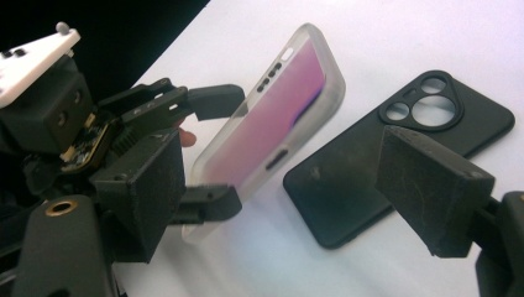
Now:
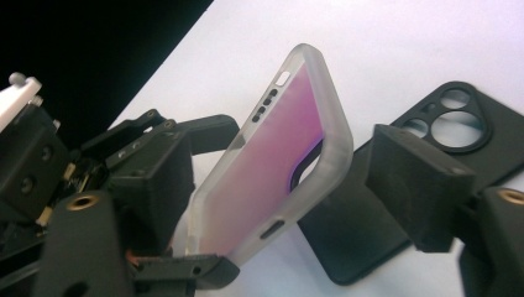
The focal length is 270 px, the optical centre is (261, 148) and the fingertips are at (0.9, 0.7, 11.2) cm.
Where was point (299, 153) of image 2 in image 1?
[301, 103]
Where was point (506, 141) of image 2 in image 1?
[474, 120]
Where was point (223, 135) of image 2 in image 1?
[229, 102]
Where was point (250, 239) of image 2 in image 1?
[256, 171]
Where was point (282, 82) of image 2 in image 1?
[286, 57]
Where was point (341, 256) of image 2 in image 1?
[329, 220]
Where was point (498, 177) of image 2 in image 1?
[468, 150]
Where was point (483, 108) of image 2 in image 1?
[457, 93]
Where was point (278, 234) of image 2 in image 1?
[282, 165]
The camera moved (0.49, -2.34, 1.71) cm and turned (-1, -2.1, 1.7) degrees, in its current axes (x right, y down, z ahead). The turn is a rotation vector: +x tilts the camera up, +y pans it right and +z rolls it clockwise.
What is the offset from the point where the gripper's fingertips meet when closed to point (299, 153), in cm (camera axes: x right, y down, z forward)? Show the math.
Same point in image 1: (301, 103)
Lens distortion: small
With the camera's turn undone = (301, 103) rotated by (1, 2.1, -1.7) degrees = (310, 97)
Disparity in y = 97 - 153 = -56 px
Pixels from centre = 97 - 148 = -51 px
Depth = (focal length · move down - pixels from centre · move ahead) / disparity = (270 · (-2.34) - (-51) · 1.71) / (-56) = (-631.8 - (-87.21)) / (-56) = -544.59 / (-56) = 9.7 cm
Right of the camera = (x - centre x) · depth / focal length = (299 - 261) · 9.7 / 270 = 1.4 cm
Down from the camera = (y - centre y) · depth / focal length = (153 - 148) · 9.7 / 270 = 0.2 cm
Offset = (right, down, depth) - fingertips = (1.4, 0.2, 9.7) - (0.9, 0.7, 11.2) = (0.5, -0.5, -1.5) cm
Between the fingers? yes
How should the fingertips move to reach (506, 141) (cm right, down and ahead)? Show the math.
Same point in image 1: (474, 120)
Lens distortion: small
With the camera's turn undone = (474, 120) rotated by (1, 2.1, -1.7) degrees = (490, 108)
Disparity in y = 108 - 141 = -33 px
Pixels from centre = 108 - 148 = -40 px
Depth = (focal length · move down - pixels from centre · move ahead) / disparity = (270 · (-2.34) - (-40) · 1.71) / (-33) = (-631.8 - (-68.4)) / (-33) = -563.4 / (-33) = 17.1 cm
Right of the camera ≈ 15.7 cm
Down from the camera ≈ -0.4 cm
Offset = (right, down, depth) - fingertips = (15.7, -0.4, 17.1) - (0.9, 0.7, 11.2) = (14.8, -1.1, 5.9) cm
Between the fingers? no
